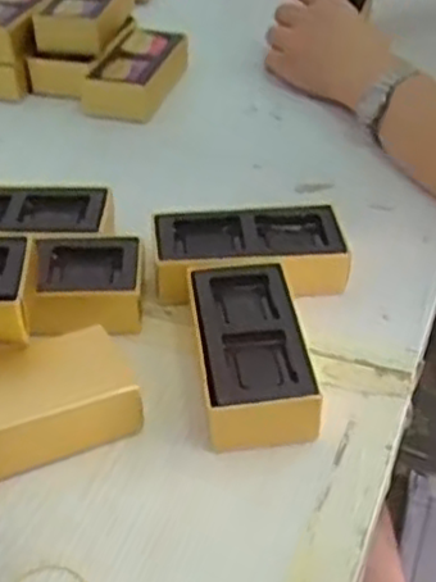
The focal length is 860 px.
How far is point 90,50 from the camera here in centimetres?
72.8

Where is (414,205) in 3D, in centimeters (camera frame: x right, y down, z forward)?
(13.6, -5.8, 59.8)

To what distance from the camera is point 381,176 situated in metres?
0.620

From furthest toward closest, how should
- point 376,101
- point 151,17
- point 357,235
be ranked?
point 151,17 → point 376,101 → point 357,235

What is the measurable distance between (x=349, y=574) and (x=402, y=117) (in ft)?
1.221

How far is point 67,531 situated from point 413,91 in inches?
16.22

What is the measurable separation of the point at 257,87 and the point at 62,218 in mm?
262

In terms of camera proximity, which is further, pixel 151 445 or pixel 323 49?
pixel 323 49

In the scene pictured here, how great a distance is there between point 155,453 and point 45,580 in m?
0.085

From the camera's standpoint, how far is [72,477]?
417 millimetres

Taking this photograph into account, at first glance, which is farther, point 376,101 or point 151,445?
point 376,101

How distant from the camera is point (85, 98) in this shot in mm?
720

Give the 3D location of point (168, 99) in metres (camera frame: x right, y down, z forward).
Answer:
(-0.040, -0.154, 0.712)

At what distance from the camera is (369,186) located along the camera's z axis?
0.613m

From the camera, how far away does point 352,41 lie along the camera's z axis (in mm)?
710

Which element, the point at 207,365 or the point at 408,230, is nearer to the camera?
the point at 207,365

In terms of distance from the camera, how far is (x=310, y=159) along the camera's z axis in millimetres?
643

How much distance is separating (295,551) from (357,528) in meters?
0.031

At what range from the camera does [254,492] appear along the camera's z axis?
405mm

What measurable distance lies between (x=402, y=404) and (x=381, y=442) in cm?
3.3

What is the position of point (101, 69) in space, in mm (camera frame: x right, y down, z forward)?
(-97, -185, 744)

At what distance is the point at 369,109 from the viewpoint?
0.645m

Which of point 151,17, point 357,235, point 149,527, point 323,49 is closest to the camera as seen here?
point 149,527
